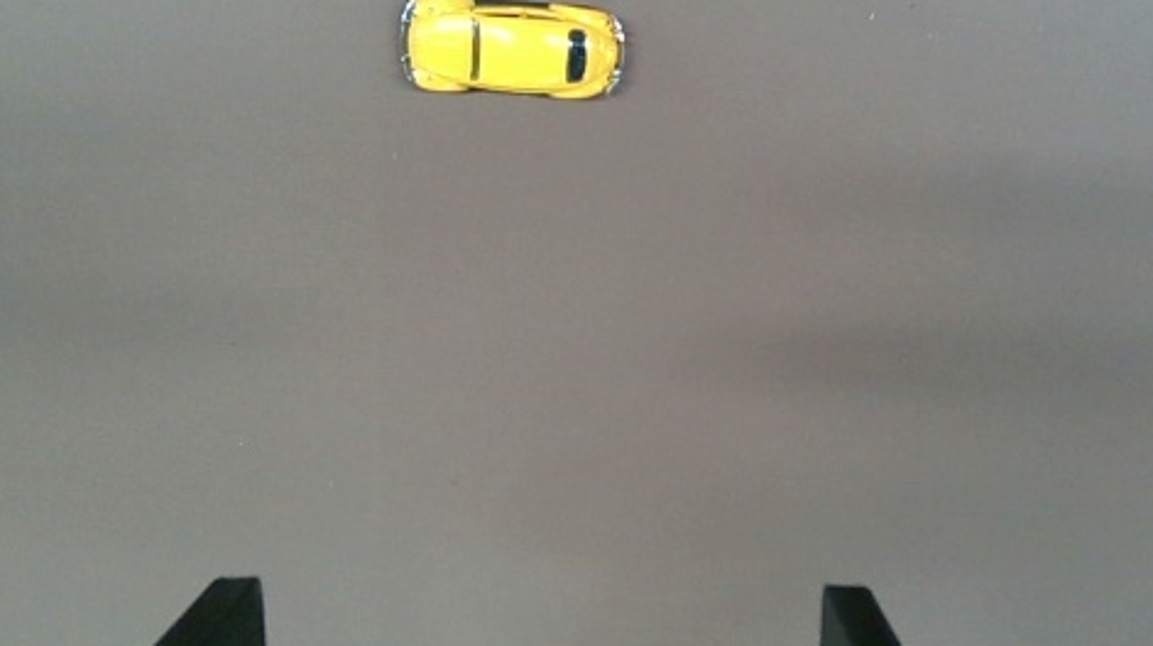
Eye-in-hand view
- Can the hand, opened 0.94 inches, get around the yellow car located at 463,42? Write 1 for yes and 0 for no.
- 0
- Figure out the length of the yellow car located at 463,42.
- 4.3 inches
- Find the distance between the yellow car located at 463,42 and the camera.
- 18.2 inches
